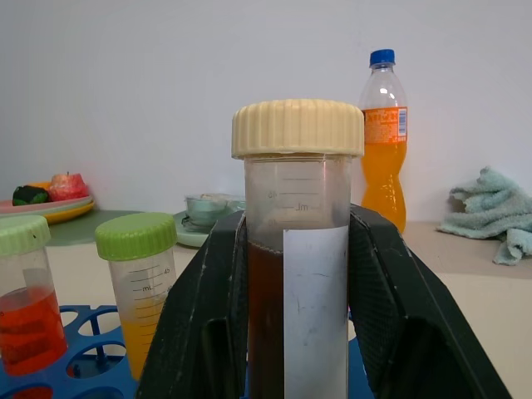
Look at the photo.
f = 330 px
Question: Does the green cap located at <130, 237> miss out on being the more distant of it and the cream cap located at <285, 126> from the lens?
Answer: no

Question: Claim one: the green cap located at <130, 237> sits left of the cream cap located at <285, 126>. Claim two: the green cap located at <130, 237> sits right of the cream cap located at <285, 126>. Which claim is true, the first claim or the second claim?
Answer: the first claim

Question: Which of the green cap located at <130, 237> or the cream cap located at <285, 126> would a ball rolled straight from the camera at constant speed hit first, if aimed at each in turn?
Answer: the cream cap

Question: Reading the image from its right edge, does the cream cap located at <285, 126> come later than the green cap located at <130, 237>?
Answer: no

